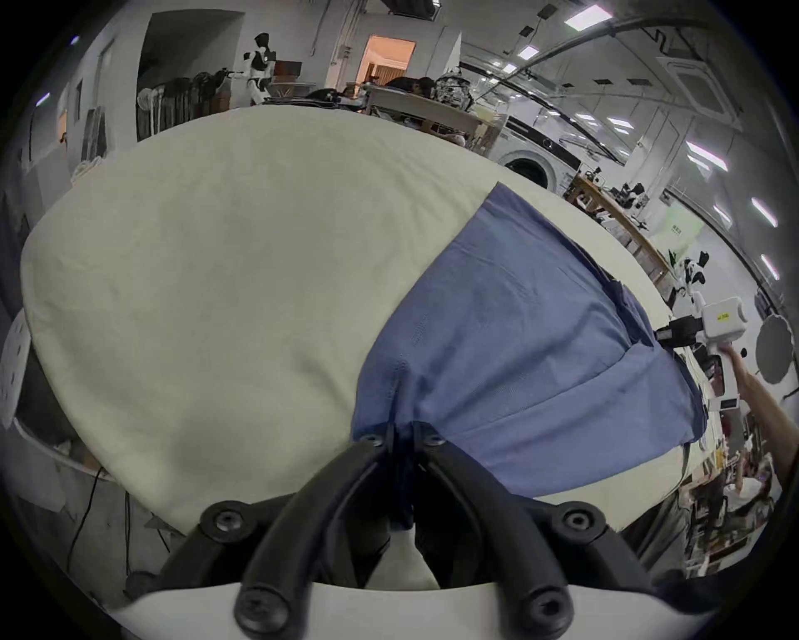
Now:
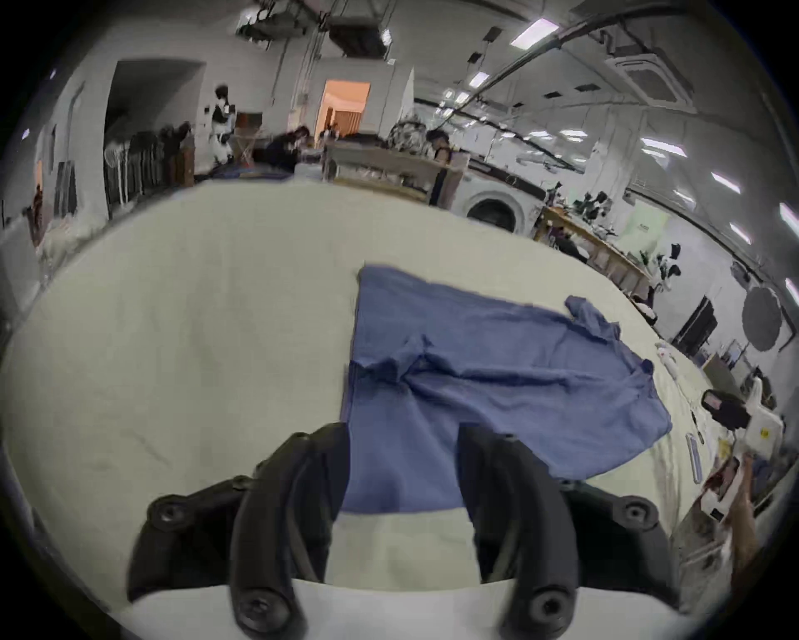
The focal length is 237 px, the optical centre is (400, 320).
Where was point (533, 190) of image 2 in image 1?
[568, 158]
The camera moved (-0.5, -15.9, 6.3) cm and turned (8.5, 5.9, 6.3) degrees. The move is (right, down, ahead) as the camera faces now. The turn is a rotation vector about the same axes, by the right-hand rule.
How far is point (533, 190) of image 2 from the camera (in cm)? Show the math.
In image 1: (568, 158)
Lens distortion: too large to triangulate
Depth by eye: about 119.3 cm
